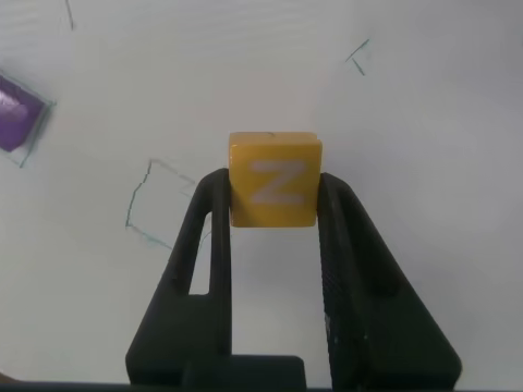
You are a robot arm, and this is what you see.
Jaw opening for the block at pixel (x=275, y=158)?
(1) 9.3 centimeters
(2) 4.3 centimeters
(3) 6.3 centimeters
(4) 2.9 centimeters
4
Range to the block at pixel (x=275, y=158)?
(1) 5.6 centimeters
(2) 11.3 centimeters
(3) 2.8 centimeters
2
